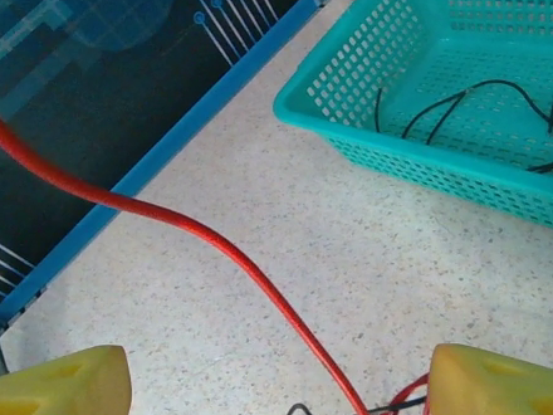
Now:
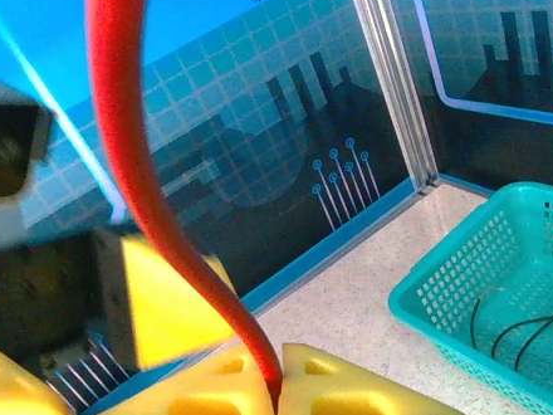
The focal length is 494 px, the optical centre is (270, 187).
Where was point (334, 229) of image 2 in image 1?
[232, 64]
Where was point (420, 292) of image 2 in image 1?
[311, 91]
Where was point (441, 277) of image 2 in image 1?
[335, 71]
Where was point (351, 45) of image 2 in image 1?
out of view
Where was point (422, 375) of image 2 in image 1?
[330, 186]
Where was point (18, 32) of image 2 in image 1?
out of view
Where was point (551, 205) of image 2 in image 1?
out of view
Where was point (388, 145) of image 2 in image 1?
out of view
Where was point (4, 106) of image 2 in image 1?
moved
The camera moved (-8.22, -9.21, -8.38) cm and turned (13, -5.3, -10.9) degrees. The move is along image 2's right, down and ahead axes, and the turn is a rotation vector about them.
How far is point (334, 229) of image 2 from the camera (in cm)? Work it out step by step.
Same point in image 1: (232, 64)
Lens distortion: small
Without the rotation = (232, 64) rotated by (-13, 5.3, 10.9) degrees = (291, 178)
Disparity in y = 178 - 229 = -51 px
Pixels from centre = 178 - 187 = -9 px
Depth = (focal length × move down - pixels from centre × move ahead) / disparity = (494 × (-9.21) - (-9) × (-8.38)) / (-51) = (-4549.74 - 75.42) / (-51) = -4625.16 / (-51) = 90.7 cm
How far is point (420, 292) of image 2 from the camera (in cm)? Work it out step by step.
Same point in image 1: (311, 91)
Lens distortion: small
Without the rotation = (311, 91) rotated by (-13, 5.3, 10.9) degrees = (363, 217)
Disparity in y = 217 - 292 = -75 px
Pixels from centre = 217 - 187 = 30 px
Depth = (focal length × move down - pixels from centre × move ahead) / disparity = (494 × (-9.21) - 30 × (-8.38)) / (-75) = (-4549.74 - (-251.4)) / (-75) = -4298.34 / (-75) = 57.3 cm
